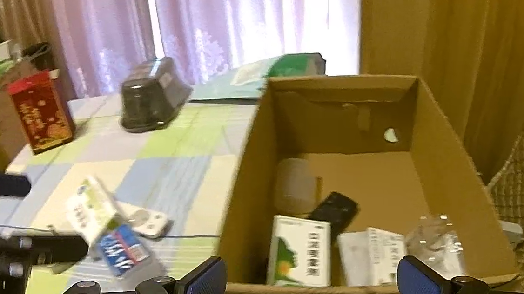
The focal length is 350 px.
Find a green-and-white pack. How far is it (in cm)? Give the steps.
Position in the image: (300, 256)
Opposite edges: (269, 250), (330, 253)
Size in pixels = sqrt((330 - 269)^2 + (253 - 250)^2) = 61 px
True size ≈ 5.9 cm
Depth = focal length * true size / size in pixels = 350 * 5.9 / 61 = 33.9 cm
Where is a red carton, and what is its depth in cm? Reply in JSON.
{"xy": [41, 114], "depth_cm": 53.9}
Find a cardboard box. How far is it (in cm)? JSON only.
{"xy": [245, 190], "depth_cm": 31.8}
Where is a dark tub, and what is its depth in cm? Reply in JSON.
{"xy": [151, 98], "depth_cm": 60.1}
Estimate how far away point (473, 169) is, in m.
0.28
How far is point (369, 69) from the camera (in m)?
0.75
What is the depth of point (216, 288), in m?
0.12
